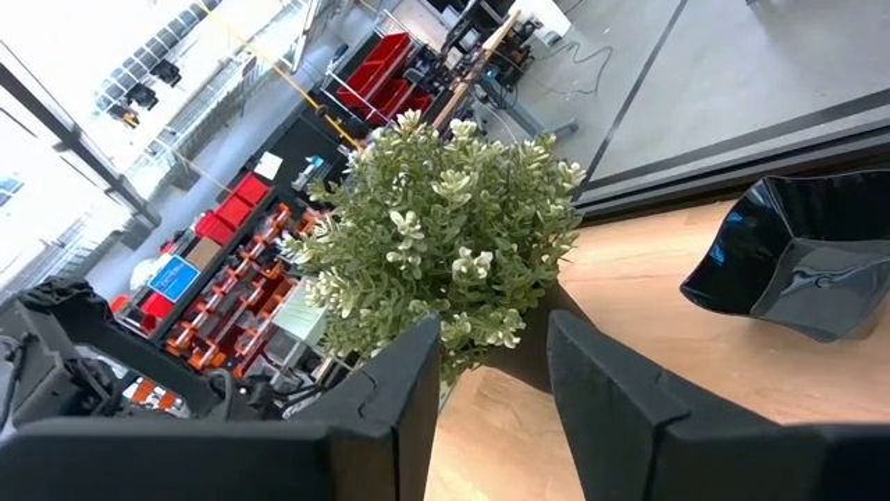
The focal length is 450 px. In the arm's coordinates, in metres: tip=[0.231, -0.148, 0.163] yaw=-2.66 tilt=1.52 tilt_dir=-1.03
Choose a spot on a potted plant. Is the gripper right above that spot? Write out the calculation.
Potted plant: pixel (442, 238)
Spot straight below the gripper: below the picture
Offset right in the picture ≈ -0.035 m
Offset up in the picture ≈ 0.138 m
Picture right, in the arm's axes = (cos(yaw), sin(yaw)) = (cos(-2.66), sin(-2.66)) = (-0.886, -0.463)
Picture up, in the arm's axes = (-sin(yaw), cos(yaw)) = (0.463, -0.886)
Move = offset right · picture right + offset up · picture up = -0.035 · (-0.886, -0.463) + 0.138 · (0.463, -0.886) = (0.095, -0.106) m
Target = tip + move = (0.231, -0.148) + (0.095, -0.106) = (0.326, -0.254) m
Distance to move = √(0.095² + (-0.106)²) = 0.142 m
Lined up (within 0.02 m)? 0.142 ≥ 0.02, so no
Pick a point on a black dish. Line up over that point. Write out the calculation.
Black dish: pixel (793, 270)
Spot straight below the gripper: below the picture
Offset right in the picture ≈ 0.081 m
Offset up in the picture ≈ 0.133 m
Picture right, in the arm's axes = (cos(yaw), sin(yaw)) = (cos(-2.66), sin(-2.66)) = (-0.886, -0.463)
Picture up, in the arm's axes = (-sin(yaw), cos(yaw)) = (0.463, -0.886)
Move = offset right · picture right + offset up · picture up = 0.081 · (-0.886, -0.463) + 0.133 · (0.463, -0.886) = (-0.010, -0.155) m
Target = tip + move = (0.231, -0.148) + (-0.010, -0.155) = (0.221, -0.303) m
Distance to move = √((-0.010)² + (-0.155)²) = 0.155 m
Lined up before the move (within 0.02 m)? 0.155 ≥ 0.02, so no
